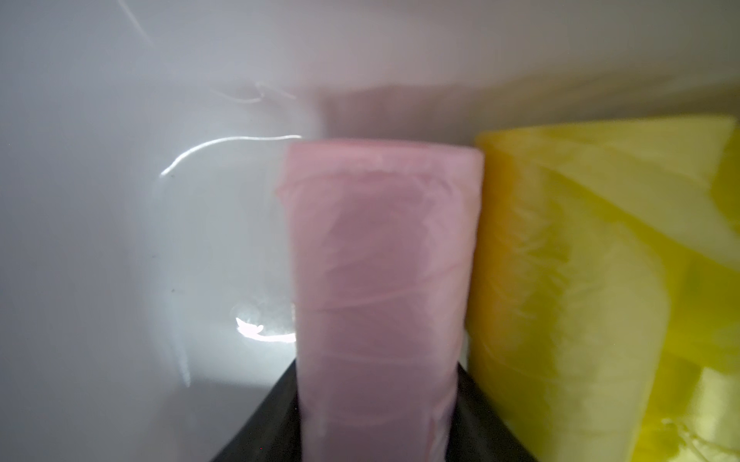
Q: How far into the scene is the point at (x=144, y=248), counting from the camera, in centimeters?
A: 9 centimeters
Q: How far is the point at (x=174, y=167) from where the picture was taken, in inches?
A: 3 inches
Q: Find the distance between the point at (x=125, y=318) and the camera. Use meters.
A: 0.10 meters
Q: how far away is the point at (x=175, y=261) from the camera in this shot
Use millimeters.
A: 97 millimeters
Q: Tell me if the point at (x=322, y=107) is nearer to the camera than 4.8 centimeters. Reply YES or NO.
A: NO
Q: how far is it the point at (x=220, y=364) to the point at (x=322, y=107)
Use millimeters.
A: 107 millimeters
